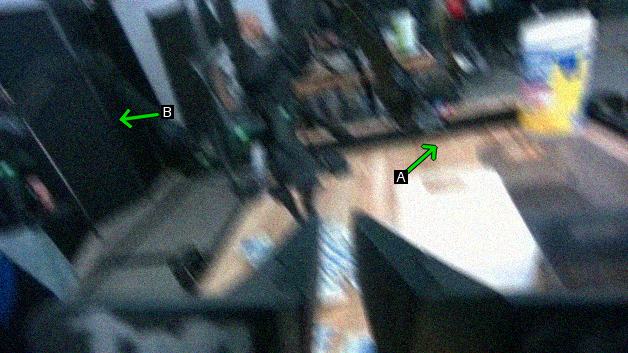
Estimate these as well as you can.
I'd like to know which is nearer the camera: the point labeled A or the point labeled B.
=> The point labeled A.
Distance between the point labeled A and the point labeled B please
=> 2.93 m.
